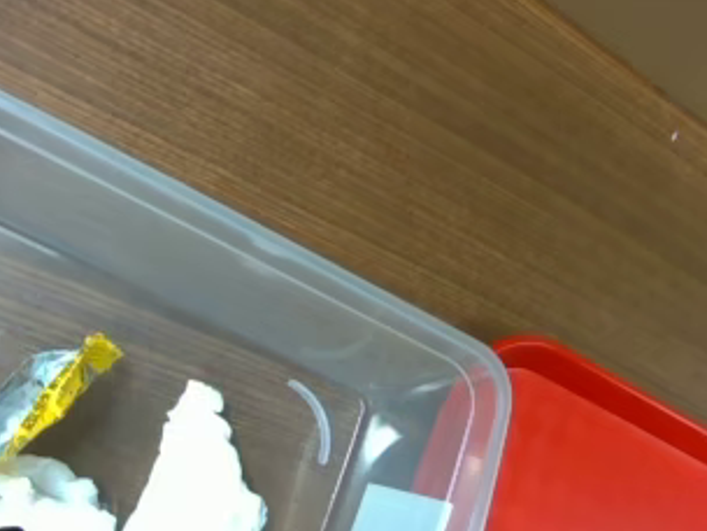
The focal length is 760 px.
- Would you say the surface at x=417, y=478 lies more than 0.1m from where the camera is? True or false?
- True.
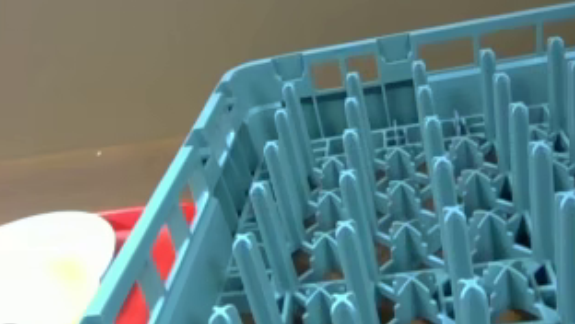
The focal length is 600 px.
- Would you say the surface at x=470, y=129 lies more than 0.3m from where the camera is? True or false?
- True.
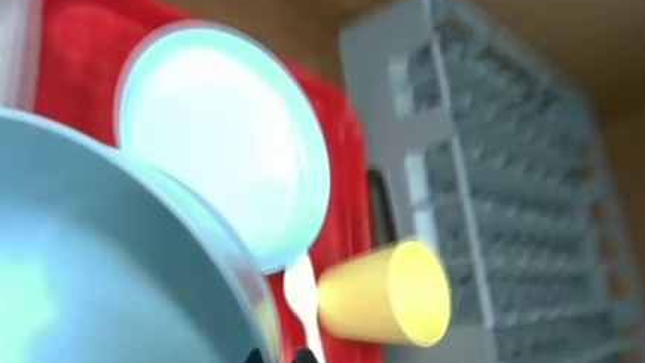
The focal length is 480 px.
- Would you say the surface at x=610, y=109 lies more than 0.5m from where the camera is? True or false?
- True.
